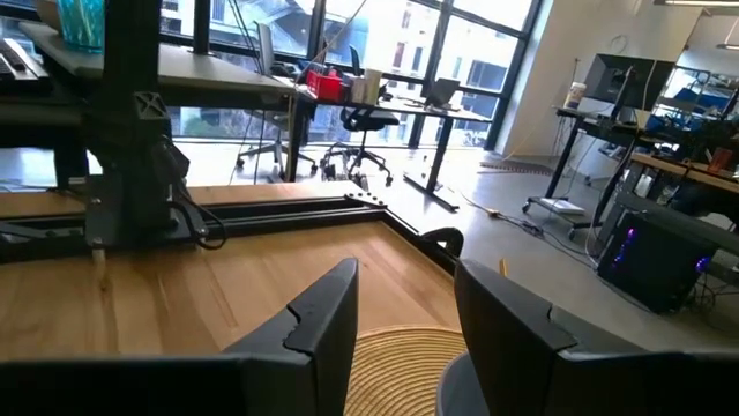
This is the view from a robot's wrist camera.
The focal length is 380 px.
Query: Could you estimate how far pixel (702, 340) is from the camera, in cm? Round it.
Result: 202 centimetres
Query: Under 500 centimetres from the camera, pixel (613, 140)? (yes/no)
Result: yes
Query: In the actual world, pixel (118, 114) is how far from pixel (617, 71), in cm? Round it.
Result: 325 centimetres
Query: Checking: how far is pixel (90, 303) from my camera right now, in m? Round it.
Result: 0.36 metres
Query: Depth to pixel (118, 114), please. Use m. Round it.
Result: 0.39 metres
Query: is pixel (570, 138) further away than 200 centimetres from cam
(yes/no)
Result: yes
